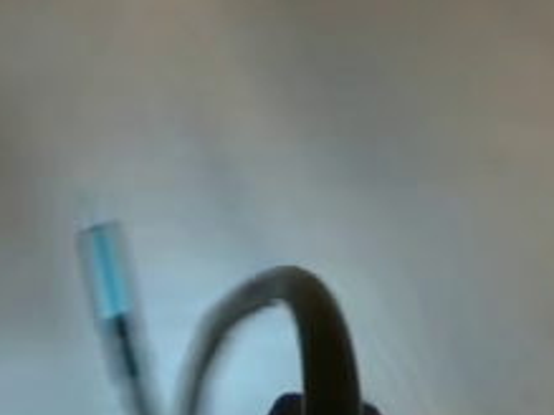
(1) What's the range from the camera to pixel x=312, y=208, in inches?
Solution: Looks like 12.3 inches.
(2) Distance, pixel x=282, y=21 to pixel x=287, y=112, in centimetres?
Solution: Roughly 3.4 centimetres.
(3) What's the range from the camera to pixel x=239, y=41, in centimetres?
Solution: Estimated at 30.0 centimetres.
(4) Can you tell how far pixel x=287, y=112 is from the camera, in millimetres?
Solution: About 308 millimetres.
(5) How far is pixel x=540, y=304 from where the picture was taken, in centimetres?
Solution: I'd estimate 35.2 centimetres.
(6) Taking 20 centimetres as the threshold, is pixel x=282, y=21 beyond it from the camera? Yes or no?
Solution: Yes.
